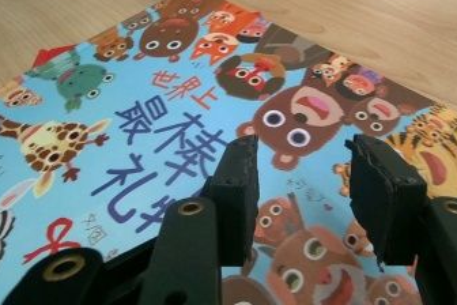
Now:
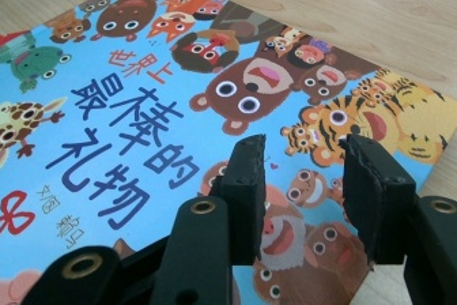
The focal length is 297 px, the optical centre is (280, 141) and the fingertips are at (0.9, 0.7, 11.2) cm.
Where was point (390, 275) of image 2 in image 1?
out of view
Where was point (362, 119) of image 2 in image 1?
[419, 159]
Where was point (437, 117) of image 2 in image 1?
out of view
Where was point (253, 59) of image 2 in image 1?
[300, 87]
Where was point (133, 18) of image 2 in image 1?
[176, 38]
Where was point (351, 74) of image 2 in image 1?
[405, 108]
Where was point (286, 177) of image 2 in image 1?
[341, 221]
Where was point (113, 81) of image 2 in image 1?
[157, 104]
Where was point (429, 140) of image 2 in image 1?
out of view
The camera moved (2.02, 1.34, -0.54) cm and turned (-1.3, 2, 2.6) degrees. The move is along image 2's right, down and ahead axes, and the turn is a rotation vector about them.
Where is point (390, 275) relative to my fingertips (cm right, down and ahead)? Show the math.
Match in image 1: out of view, so can't triangulate
Estimated depth ≈ 12.5 cm
Right of the camera = (x − centre x) × depth / focal length = (390 − 280) × 12.5 / 297 = 4.6 cm
Down from the camera = (y − centre y) × depth / focal length = (275 − 141) × 12.5 / 297 = 5.6 cm
From the fingertips = (right, down, depth) − fingertips = (4.6, 5.6, 12.5) − (0.9, 0.7, 11.2) = (3.7, 4.9, 1.3) cm
Would the fingertips close on that exact spot? no
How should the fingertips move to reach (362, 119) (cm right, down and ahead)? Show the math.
Match in image 1: (419, 159)
Lens distortion: small
With the camera's turn undone = (419, 159) rotated by (1.3, -2, -2.6) degrees = (407, 146)
Shift in x = 407 − 362 = 45 px
Pixels from centre = 407 − 280 = 127 px
Depth = (focal length × move right − pixels from centre × move ahead) / shift = (297 × 2.02 − 127 × (-0.54)) / 45 = (599.94 − (-68.58)) / 45 = 668.52 / 45 = 14.9 cm
Right of the camera = (x − centre x) × depth / focal length = (362 − 280) × 14.9 / 297 = 4.1 cm
Down from the camera = (y − centre y) × depth / focal length = (119 − 141) × 14.9 / 297 = -1.1 cm
From the fingertips = (right, down, depth) − fingertips = (4.1, -1.1, 14.9) − (0.9, 0.7, 11.2) = (3.2, -1.8, 3.7) cm
Would the fingertips close on that exact spot? no
